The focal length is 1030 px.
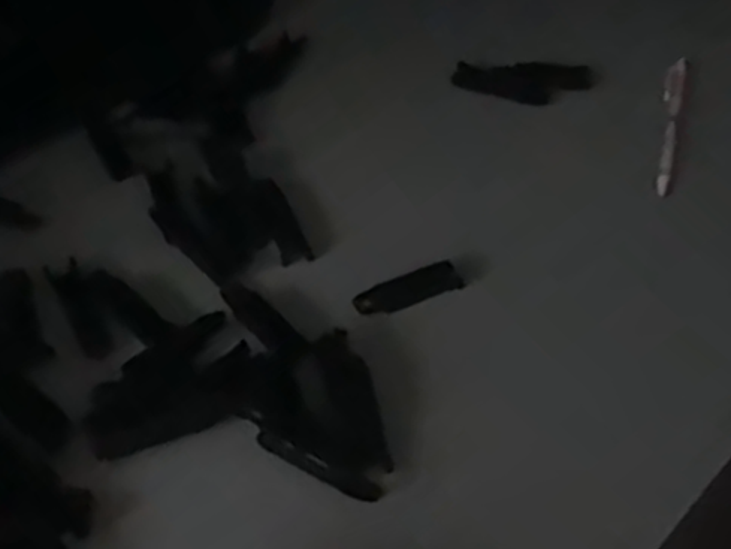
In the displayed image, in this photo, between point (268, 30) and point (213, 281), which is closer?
point (213, 281)

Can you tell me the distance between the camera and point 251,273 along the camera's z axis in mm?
573

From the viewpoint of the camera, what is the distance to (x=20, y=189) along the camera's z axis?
58.8 centimetres

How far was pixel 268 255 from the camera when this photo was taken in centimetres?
58.8

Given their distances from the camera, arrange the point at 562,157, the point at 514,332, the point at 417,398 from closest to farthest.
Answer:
the point at 417,398
the point at 514,332
the point at 562,157

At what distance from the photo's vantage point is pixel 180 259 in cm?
57.2

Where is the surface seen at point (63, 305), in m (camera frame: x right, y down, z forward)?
(-0.161, 0.017, 0.539)

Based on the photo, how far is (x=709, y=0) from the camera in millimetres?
906

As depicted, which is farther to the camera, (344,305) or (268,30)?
(268,30)

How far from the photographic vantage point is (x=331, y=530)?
1.560ft

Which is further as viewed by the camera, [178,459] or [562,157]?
[562,157]

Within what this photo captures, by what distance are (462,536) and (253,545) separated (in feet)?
0.320

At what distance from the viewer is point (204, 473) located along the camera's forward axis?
484mm

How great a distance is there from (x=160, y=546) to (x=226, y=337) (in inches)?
4.62

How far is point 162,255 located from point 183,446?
0.125 meters

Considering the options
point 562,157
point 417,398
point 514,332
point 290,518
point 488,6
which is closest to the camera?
point 290,518

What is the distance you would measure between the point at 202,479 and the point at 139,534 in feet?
0.126

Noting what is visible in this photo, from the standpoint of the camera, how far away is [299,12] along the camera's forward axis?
2.330ft

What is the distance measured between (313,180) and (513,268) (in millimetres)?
131

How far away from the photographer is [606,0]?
0.837m

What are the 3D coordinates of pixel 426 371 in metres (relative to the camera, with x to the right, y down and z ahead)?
(0.032, 0.051, 0.550)

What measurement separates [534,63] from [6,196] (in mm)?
374

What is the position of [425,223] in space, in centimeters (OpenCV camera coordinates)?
(3.5, -3.1, 62.4)
